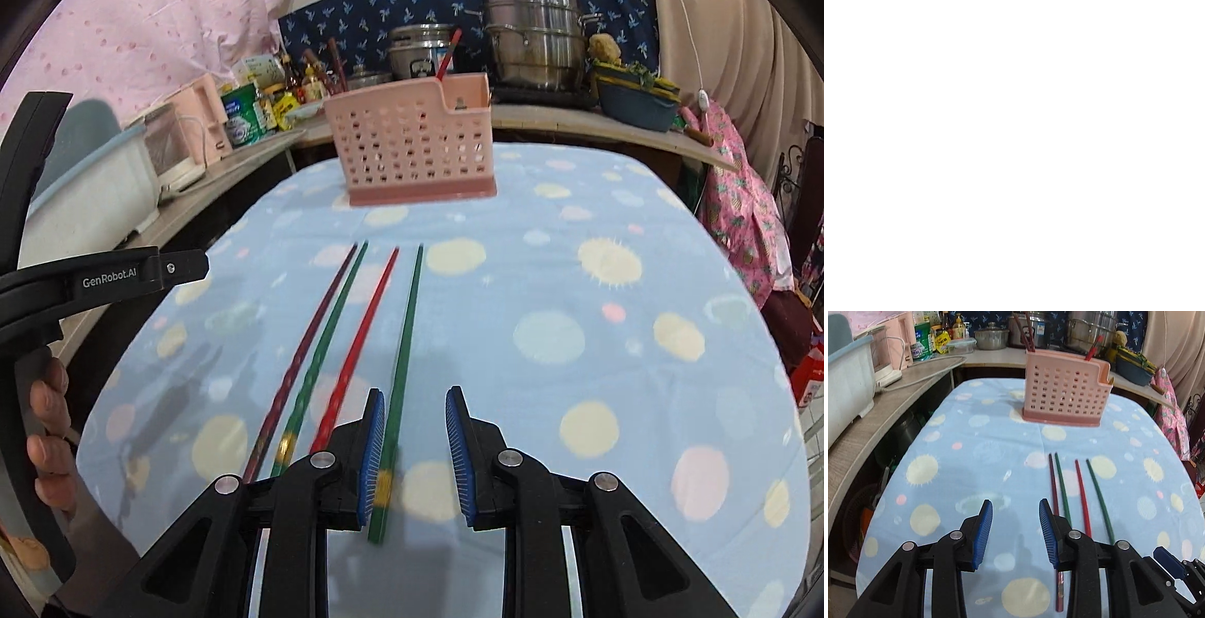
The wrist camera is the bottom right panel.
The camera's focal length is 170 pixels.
Input: I'd like the distance from the camera to the maroon chopstick at pixel (x=1054, y=490).
Options: 23.7 centimetres | 16.3 centimetres | 34.4 centimetres
Output: 23.7 centimetres
Input: I'd like the distance from the camera to the red chopstick at pixel (x=1082, y=495).
Options: 55.6 centimetres | 23.1 centimetres | 14.9 centimetres | 35.8 centimetres
Output: 23.1 centimetres
Input: I'd like the distance from the camera to the counter at pixel (x=880, y=413).
Options: 3.7 centimetres | 7.0 centimetres | 25.5 centimetres | 13.3 centimetres
Output: 25.5 centimetres
Input: I'd like the distance from the camera to point (x=1063, y=577).
Options: 15.8 centimetres | 22.9 centimetres | 10.9 centimetres | 33.2 centimetres
Output: 15.8 centimetres
Input: I'd like the distance from the camera to the pink holder at pixel (x=1065, y=392).
Options: 15.0 centimetres | 7.7 centimetres | 29.5 centimetres
Output: 29.5 centimetres
Input: I'd like the distance from the camera to point (x=1019, y=600).
Options: 9.3 centimetres | 13.9 centimetres
Output: 13.9 centimetres
Input: Of point (x=956, y=340) and point (x=1150, y=431), which sits deeper in the scene?
Options: point (x=956, y=340) | point (x=1150, y=431)
Output: point (x=956, y=340)
Input: Which of point (x=1054, y=327) and point (x=1051, y=533) is the camera farther from?
Options: point (x=1054, y=327) | point (x=1051, y=533)
Output: point (x=1054, y=327)
